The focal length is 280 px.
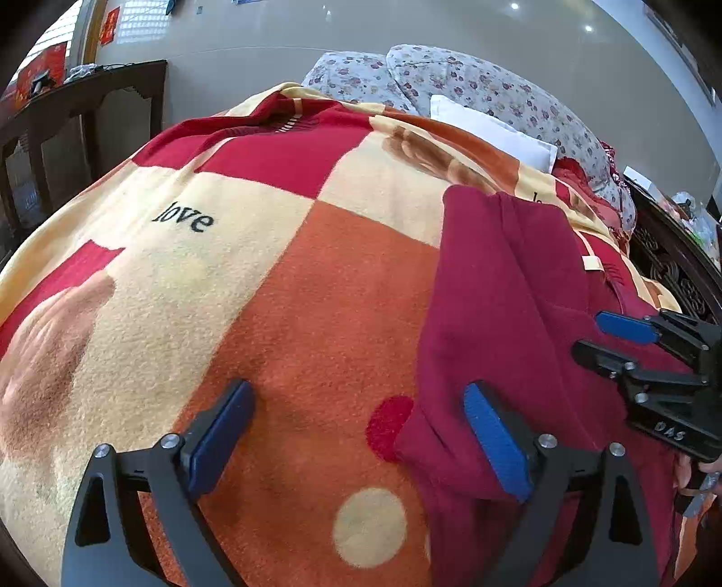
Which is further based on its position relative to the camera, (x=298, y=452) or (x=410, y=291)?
(x=410, y=291)

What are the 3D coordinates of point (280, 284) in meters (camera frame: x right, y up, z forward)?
(-0.040, 0.010, 0.140)

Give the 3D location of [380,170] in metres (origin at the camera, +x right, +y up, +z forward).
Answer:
(0.017, 0.108, 0.206)

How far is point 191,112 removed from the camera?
967 millimetres

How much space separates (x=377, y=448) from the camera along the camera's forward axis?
0.353ft

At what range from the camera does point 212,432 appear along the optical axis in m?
0.072

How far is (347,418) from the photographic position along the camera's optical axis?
0.367 feet

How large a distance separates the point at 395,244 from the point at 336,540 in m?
0.165

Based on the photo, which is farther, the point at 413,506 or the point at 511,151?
the point at 511,151

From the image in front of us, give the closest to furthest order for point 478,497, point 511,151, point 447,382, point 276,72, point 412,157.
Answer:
point 478,497
point 447,382
point 412,157
point 511,151
point 276,72

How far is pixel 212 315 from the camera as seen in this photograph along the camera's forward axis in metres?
0.117

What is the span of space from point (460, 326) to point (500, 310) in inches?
0.84

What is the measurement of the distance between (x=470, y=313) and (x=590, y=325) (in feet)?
0.325

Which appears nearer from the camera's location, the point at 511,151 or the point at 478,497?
the point at 478,497

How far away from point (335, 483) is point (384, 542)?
1.34 inches

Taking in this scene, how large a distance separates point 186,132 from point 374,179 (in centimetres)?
24.2

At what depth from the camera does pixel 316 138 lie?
234mm

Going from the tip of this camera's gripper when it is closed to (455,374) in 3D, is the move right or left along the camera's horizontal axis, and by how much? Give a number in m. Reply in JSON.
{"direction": "right", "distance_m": 0.043}

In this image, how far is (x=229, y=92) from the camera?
0.902 meters

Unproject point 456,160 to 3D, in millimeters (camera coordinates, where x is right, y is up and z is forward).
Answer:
(107, 158, 266)

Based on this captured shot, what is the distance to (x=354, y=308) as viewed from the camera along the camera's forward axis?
0.145 metres

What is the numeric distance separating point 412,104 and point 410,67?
0.431 ft

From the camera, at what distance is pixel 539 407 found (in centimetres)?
10.0

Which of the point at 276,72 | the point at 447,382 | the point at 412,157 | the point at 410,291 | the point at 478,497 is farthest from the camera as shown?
the point at 276,72

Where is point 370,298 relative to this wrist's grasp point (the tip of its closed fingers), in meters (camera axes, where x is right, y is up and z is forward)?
(0.006, 0.038, 0.021)

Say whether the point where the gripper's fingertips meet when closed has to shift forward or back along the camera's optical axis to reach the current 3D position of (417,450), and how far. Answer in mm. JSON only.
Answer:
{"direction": "back", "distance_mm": 25}

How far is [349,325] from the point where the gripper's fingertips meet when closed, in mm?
26
